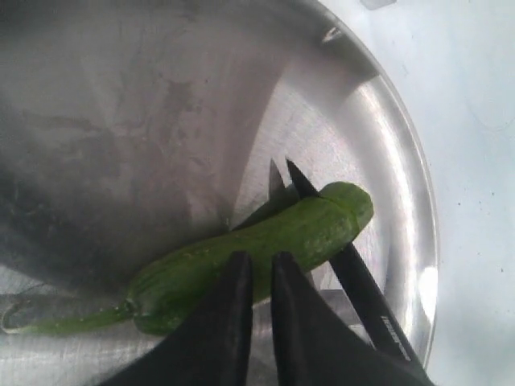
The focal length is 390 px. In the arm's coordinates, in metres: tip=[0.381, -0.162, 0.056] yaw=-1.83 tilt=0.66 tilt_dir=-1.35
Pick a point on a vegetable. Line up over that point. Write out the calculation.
Vegetable: pixel (311, 229)
Spot straight below the gripper: (256, 278)
Error right in the picture ≈ 0.026 m
Error up in the picture ≈ 0.011 m
Picture right, in the arm's axes = (cos(yaw), sin(yaw)) = (cos(-1.83), sin(-1.83)) = (-0.256, -0.967)
Picture up, in the arm's axes = (-sin(yaw), cos(yaw)) = (0.967, -0.256)
Move = error right × picture right + error up × picture up = 0.026 × (-0.256, -0.967) + 0.011 × (0.967, -0.256) = (0.004, -0.028) m
New position = tip + move = (0.381, -0.162) + (0.004, -0.028) = (0.385, -0.190) m
Length of the move = √(0.004² + (-0.028)²) = 0.028 m
Lined up before the move (within 0.02 m)? 0.028 ≥ 0.02, so no
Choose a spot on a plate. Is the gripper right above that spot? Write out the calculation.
Plate: pixel (149, 112)
Spot straight below the gripper: (256, 278)
Error right in the picture ≈ -0.019 m
Error up in the picture ≈ 0.052 m
Picture right, in the arm's axes = (cos(yaw), sin(yaw)) = (cos(-1.83), sin(-1.83)) = (-0.256, -0.967)
Picture up, in the arm's axes = (-sin(yaw), cos(yaw)) = (0.967, -0.256)
Move = error right × picture right + error up × picture up = -0.019 × (-0.256, -0.967) + 0.052 × (0.967, -0.256) = (0.055, 0.005) m
New position = tip + move = (0.381, -0.162) + (0.055, 0.005) = (0.436, -0.157) m
Length of the move = √(0.055² + 0.005²) = 0.055 m
Lined up (within 0.02 m)? 0.055 ≥ 0.02, so no
